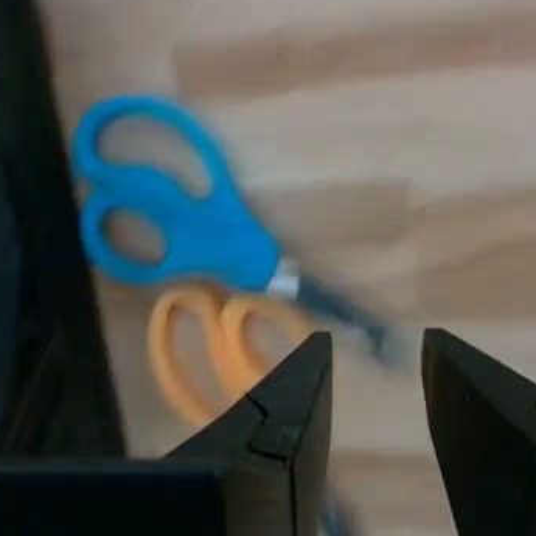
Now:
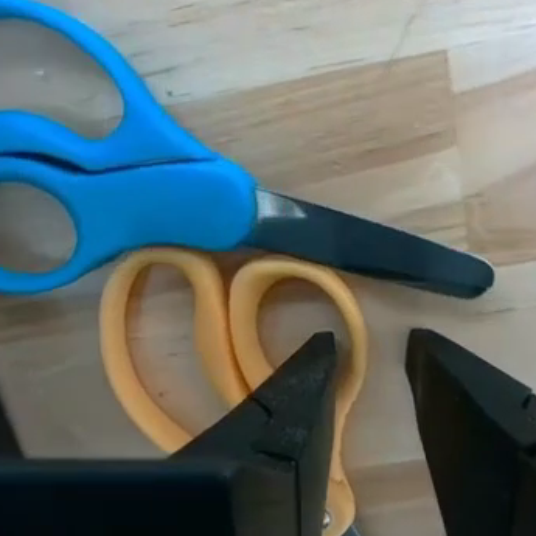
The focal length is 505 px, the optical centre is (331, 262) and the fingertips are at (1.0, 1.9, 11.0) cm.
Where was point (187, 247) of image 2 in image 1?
[225, 280]
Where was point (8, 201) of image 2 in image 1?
[134, 219]
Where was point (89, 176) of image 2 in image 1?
[184, 219]
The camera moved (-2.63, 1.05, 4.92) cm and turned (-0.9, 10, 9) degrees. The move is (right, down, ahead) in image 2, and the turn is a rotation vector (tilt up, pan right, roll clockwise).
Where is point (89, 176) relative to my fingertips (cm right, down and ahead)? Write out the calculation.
Same point in image 1: (184, 219)
Lens distortion: small
Corrected for the turn = (184, 219) rotated by (0.9, -10, -9) degrees = (76, 240)
Disparity in y = 240 - 176 = 64 px
Pixels from centre = 240 - 262 = -22 px
Depth = (focal length * move down - pixels from centre * move ahead) / disparity = (505 * 1.05 - (-22) * 4.92) / 64 = (530.25 - (-108.24)) / 64 = 638.49 / 64 = 10.0 cm
Right of the camera = (x - centre x) * depth / focal length = (89 - 331) * 10.0 / 505 = -4.8 cm
Down from the camera = (y - centre y) * depth / focal length = (176 - 262) * 10.0 / 505 = -1.7 cm
From the fingertips = (right, down, depth) - fingertips = (-4.8, -1.7, 10.0) - (1.0, 1.9, 11.0) = (-5.8, -3.6, -1.0) cm
Between the fingers? no
